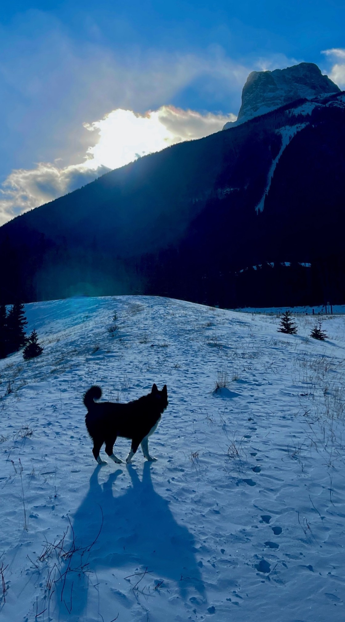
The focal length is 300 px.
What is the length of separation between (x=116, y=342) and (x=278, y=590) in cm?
1313

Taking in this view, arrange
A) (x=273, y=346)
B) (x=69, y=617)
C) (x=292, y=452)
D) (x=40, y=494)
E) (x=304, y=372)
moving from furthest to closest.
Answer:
(x=273, y=346)
(x=304, y=372)
(x=292, y=452)
(x=40, y=494)
(x=69, y=617)

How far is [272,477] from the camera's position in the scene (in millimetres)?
4781

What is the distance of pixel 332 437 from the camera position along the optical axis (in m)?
5.94

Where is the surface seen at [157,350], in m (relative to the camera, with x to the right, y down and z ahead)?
(-0.69, 1.79, 13.73)

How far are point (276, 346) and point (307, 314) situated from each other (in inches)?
1320

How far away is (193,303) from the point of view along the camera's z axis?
101 ft

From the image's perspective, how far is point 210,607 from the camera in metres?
2.82

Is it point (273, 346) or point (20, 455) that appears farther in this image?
point (273, 346)

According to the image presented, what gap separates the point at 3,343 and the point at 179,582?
2775 centimetres

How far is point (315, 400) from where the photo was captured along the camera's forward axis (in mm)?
7820

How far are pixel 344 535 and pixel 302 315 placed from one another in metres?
37.7

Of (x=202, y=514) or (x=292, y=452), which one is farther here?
(x=292, y=452)

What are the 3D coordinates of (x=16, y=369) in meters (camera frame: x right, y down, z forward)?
(-7.67, 2.89, 14.84)

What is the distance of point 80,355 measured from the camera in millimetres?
14102

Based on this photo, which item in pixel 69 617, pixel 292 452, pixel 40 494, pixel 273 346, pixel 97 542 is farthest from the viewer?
pixel 273 346

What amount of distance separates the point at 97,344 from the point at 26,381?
4770 mm

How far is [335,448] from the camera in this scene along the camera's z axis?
5.54m

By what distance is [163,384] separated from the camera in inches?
376

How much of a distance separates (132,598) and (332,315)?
39883 mm

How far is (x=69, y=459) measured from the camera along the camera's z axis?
5531mm

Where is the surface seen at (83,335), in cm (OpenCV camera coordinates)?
(-544, 152, 1844)

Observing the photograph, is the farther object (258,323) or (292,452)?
(258,323)
